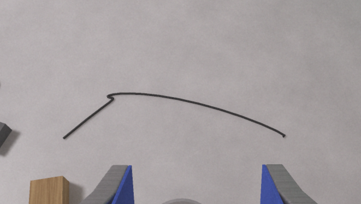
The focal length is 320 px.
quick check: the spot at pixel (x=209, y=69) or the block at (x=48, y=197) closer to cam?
The block at (x=48, y=197).
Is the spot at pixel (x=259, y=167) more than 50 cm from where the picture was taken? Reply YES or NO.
NO
